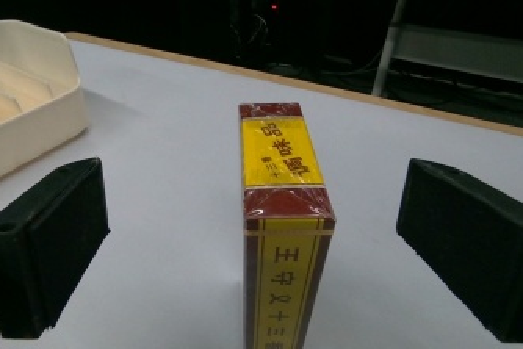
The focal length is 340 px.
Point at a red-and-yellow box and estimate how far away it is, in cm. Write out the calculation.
Location: (287, 210)
Endpoints: (245, 226), (334, 224)
Size in the image = √((334 − 245)² + (226 − 224)²) = 89 px
True size ≈ 2.3 cm
Distance from the camera = focal length × true size ÷ size in the image = 340 × 2.3 ÷ 89 = 8.8 cm
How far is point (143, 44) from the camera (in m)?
1.643
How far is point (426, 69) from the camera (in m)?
1.708
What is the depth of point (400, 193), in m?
0.264
